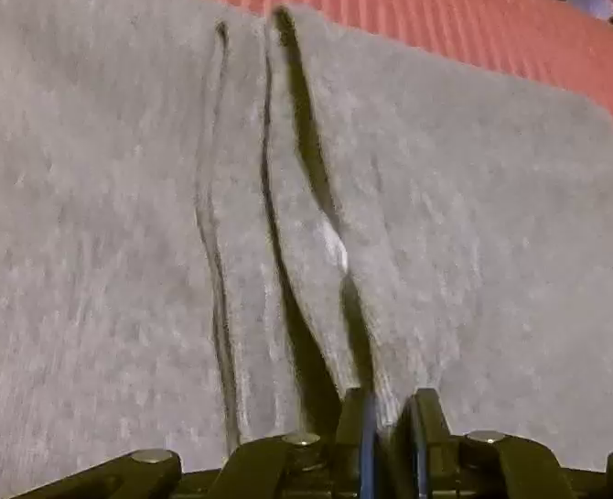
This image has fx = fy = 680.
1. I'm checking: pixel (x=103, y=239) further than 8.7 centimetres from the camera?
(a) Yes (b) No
a
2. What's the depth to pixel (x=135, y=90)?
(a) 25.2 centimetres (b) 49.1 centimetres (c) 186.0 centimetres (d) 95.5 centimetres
a
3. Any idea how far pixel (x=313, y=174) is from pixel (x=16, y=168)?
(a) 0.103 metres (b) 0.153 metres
a
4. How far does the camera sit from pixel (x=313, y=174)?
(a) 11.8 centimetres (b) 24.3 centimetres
b
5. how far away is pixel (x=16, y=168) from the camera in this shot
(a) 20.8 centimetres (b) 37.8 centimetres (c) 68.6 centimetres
a
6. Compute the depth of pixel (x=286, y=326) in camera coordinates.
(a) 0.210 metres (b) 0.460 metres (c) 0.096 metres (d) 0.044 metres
a
